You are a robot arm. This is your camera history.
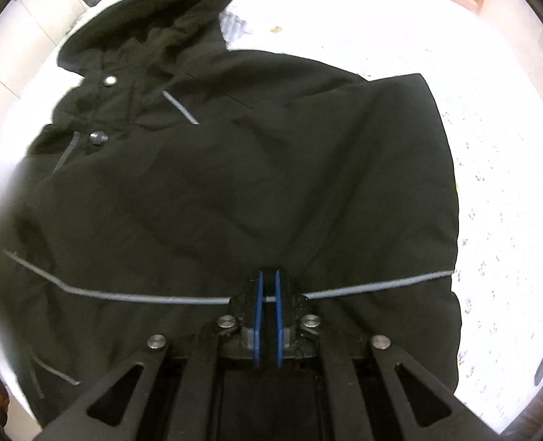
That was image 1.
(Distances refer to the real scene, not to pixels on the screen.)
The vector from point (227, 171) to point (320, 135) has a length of 0.062 m.
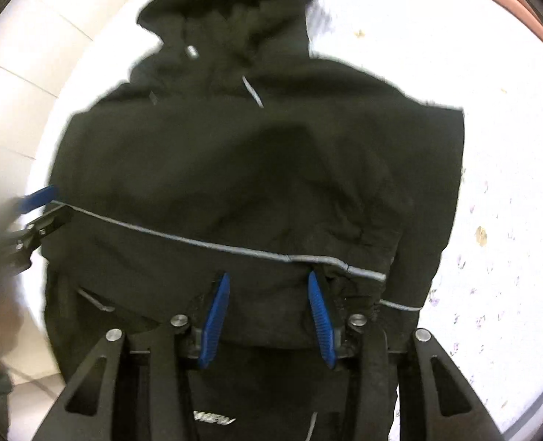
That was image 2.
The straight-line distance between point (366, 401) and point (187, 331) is 0.066 m.
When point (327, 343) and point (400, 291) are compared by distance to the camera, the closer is point (327, 343).
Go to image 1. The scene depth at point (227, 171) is 0.133 m.
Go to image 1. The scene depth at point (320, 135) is 0.134 m.
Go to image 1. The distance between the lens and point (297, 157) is 0.133 m.
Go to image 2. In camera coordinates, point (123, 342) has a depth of 0.061 m.
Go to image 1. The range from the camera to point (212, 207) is 0.135 m.
